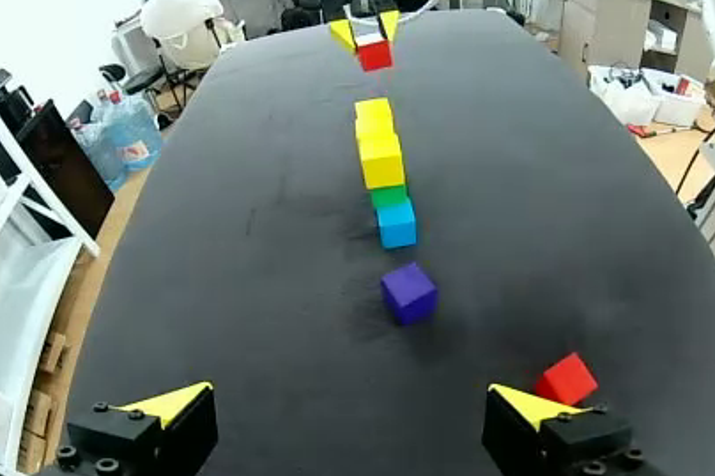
<question>Looking from the bottom of the picture upward, is the small purple cube at (407,289) seen earlier than the green cube at (384,197)?</question>
<answer>yes</answer>
<question>Sweeping a ruler's edge bottom-to-top across the picture, which object does it meet first, the red cube at (568,383) or the green cube at (384,197)?</question>
<answer>the red cube</answer>
<question>Once the image is turned upside down by a half-turn rotation, is the red cube at (568,383) on the left or right of the yellow cube at (379,149)?</question>
<answer>left</answer>
<question>Rotate the picture 90 degrees clockwise. Does the red cube at (568,383) end up above or below the green cube at (384,197)?</question>
<answer>below</answer>
